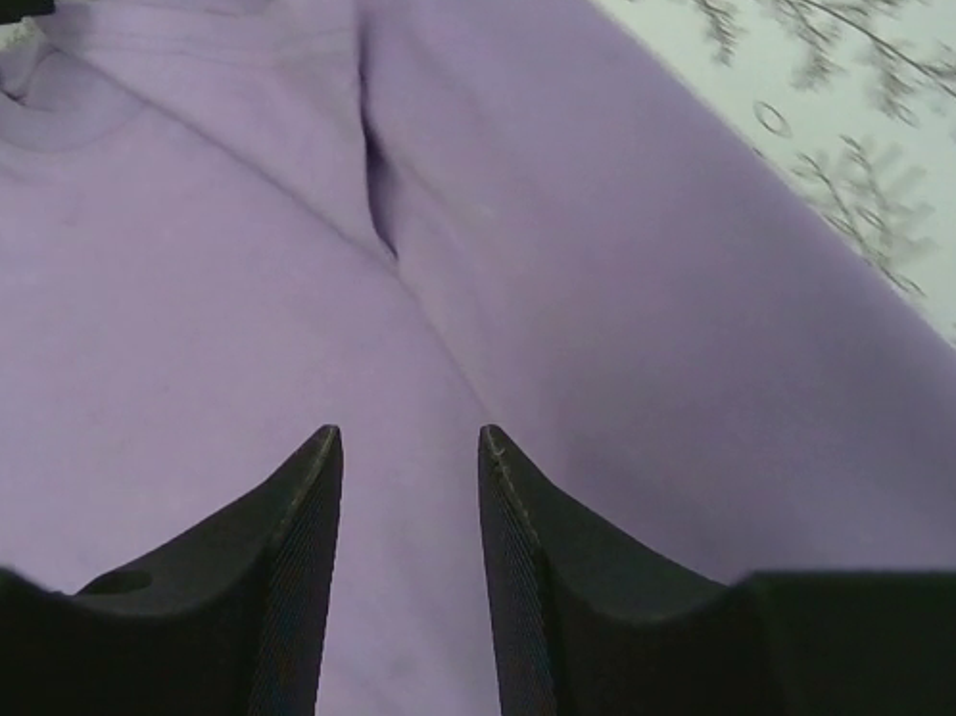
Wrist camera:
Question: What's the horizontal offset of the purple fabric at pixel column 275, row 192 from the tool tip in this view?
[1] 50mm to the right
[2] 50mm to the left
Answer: 2

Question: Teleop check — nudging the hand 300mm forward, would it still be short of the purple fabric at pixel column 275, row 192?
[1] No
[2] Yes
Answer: 1

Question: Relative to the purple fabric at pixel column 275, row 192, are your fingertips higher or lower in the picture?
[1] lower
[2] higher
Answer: 1

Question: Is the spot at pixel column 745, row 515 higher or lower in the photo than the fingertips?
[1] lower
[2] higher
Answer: 1

